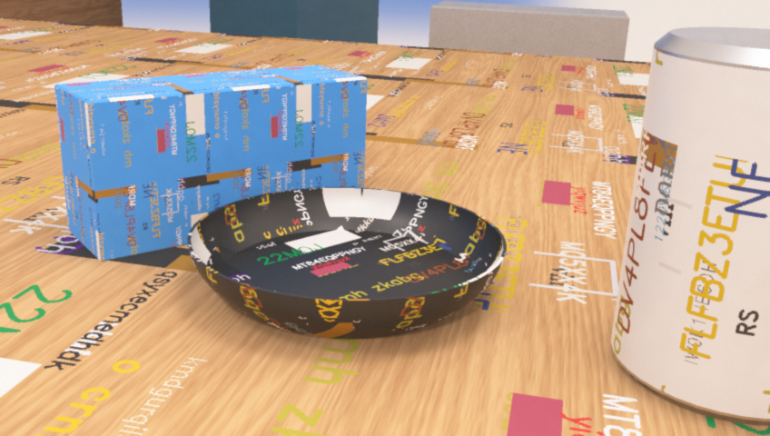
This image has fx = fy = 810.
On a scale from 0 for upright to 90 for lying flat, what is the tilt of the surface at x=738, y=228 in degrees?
0
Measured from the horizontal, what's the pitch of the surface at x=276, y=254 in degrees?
0
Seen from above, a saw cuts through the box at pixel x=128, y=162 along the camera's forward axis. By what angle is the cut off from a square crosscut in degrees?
37
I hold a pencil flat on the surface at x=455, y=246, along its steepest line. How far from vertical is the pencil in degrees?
43
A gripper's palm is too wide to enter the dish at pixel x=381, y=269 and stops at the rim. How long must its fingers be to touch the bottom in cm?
1.7
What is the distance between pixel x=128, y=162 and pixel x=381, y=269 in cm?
11.4
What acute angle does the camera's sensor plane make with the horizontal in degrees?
71
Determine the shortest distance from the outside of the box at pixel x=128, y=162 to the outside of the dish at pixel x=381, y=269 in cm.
1.3
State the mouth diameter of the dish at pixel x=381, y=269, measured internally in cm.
12.1
